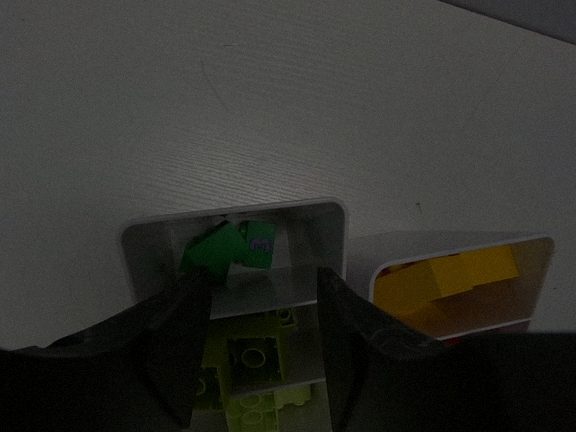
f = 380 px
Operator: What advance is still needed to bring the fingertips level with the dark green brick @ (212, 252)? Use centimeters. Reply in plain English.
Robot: 5.2 centimeters in the pointing direction.
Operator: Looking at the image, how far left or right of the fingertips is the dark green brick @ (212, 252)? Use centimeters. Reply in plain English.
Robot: Estimate: 3.4 centimeters left.
